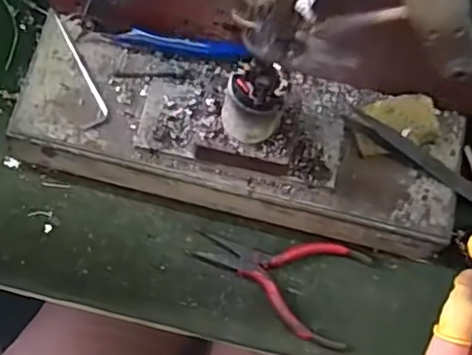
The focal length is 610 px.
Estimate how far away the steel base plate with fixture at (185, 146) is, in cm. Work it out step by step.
Edges: (20, 85), (456, 195)
Physical size parallel to the image plane ≈ 29.0 cm
Size in pixels = √((456 - 20)² + (195 - 85)²) = 450 px
Distance = focal length × physical size / size in pixels = 610 × 29.0 / 450 = 39.3 cm
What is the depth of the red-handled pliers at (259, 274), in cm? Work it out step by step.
Edges: (196, 231), (349, 348)
Physical size parallel to the image plane ≈ 13.4 cm
Size in pixels = √((349 - 196)² + (348 - 231)²) = 193 px
Distance = focal length × physical size / size in pixels = 610 × 13.4 / 193 = 42.4 cm
